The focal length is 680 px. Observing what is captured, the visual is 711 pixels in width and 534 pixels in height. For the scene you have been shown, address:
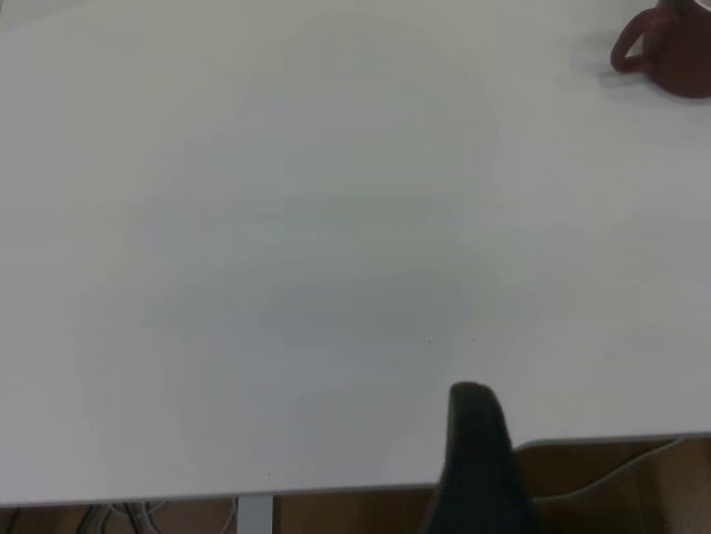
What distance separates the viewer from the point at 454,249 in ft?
1.73

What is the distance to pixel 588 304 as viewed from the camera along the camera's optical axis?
0.50m

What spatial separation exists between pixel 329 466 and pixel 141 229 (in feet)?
0.80

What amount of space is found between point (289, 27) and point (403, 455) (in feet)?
1.31

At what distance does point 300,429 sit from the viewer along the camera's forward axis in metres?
0.48

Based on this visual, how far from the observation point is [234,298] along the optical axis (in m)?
0.52

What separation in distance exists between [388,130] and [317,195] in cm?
8.5

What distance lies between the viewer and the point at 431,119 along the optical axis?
0.58m

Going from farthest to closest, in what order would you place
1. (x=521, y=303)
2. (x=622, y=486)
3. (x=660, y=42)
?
(x=622, y=486) → (x=660, y=42) → (x=521, y=303)

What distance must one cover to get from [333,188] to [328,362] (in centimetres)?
14.8

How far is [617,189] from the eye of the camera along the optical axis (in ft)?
1.78

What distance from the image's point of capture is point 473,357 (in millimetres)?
492

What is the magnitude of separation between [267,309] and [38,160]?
24.7cm

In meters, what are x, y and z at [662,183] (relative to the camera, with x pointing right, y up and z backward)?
(0.237, 0.073, -0.544)

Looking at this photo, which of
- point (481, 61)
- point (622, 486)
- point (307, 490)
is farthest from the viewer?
point (622, 486)

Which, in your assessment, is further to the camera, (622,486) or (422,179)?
(622,486)

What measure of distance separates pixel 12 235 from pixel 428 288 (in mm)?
337

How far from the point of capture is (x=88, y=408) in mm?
492

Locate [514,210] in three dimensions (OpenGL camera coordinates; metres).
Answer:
(0.120, 0.051, -0.540)

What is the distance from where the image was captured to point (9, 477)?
47.4 cm

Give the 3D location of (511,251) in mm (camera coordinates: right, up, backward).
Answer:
(114, 18, -525)

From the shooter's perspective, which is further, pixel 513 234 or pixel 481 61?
pixel 481 61

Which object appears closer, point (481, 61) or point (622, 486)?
point (481, 61)
